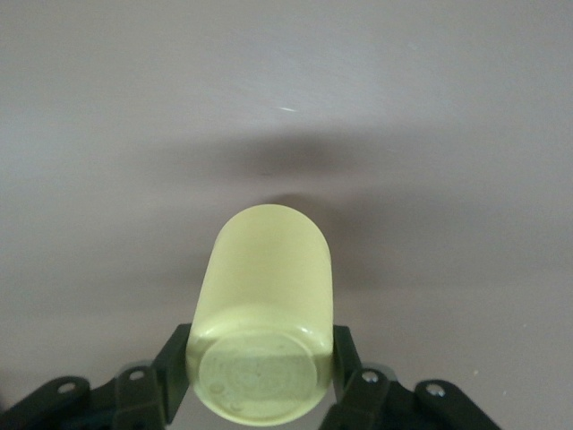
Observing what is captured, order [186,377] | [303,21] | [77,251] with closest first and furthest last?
[186,377], [303,21], [77,251]

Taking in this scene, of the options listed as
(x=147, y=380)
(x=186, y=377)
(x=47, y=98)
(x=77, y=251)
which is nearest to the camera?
(x=147, y=380)

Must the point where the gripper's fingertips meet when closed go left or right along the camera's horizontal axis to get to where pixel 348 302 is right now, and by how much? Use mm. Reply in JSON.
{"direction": "right", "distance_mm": 59}

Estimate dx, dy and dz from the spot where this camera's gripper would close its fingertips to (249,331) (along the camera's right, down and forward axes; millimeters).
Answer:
(-3, -20, -45)

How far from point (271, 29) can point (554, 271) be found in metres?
0.280

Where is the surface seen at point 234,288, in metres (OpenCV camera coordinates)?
(-0.021, 0.028, 0.134)

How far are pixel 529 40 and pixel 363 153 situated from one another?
0.431ft

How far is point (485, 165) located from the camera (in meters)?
0.251

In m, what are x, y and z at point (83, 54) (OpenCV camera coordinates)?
(-0.148, -0.117, 0.247)

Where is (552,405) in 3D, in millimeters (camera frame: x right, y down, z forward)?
(225, 161, 293)

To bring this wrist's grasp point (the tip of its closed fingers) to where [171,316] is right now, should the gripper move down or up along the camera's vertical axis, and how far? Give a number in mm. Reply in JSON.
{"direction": "down", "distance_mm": 25}

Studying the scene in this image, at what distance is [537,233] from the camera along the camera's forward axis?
0.260 meters

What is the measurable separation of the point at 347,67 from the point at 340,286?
0.164 meters

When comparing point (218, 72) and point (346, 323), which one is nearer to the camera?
point (218, 72)

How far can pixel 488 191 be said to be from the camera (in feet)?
0.837

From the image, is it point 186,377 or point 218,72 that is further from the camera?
point 218,72

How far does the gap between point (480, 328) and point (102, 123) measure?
338 millimetres

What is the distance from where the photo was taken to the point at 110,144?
0.859 feet

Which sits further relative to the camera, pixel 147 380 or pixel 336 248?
pixel 336 248

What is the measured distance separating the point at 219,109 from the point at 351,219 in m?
0.127

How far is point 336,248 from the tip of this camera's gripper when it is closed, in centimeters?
12.3

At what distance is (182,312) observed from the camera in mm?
291

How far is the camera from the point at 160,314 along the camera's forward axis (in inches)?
11.54

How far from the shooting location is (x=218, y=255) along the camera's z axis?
167 millimetres

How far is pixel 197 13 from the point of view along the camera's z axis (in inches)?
9.36

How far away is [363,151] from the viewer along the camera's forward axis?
253mm

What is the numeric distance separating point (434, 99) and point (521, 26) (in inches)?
2.76
